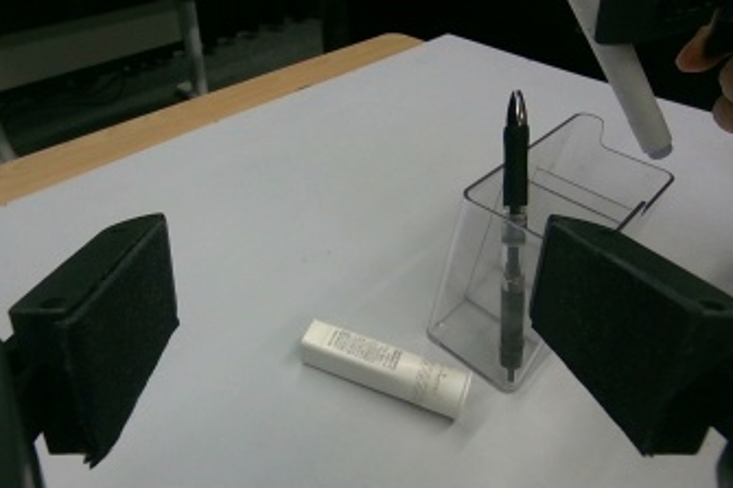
1. Looking at the picture, what's the actual width of the small white tube seen at column 362, row 359?
(A) 7.4 centimetres
(B) 2.3 centimetres
(C) 5.0 centimetres
(D) 3.4 centimetres
B
2. Please estimate the real-world length of the small white tube seen at column 362, row 359, taking its longest visible dimension.
(A) 4.2 centimetres
(B) 8.6 centimetres
(C) 2.0 centimetres
B
3. What distance separates the pen seen at column 517, row 123 from the small white tube seen at column 362, row 359?
(A) 13.7 centimetres
(B) 7.1 centimetres
(C) 3.7 centimetres
A
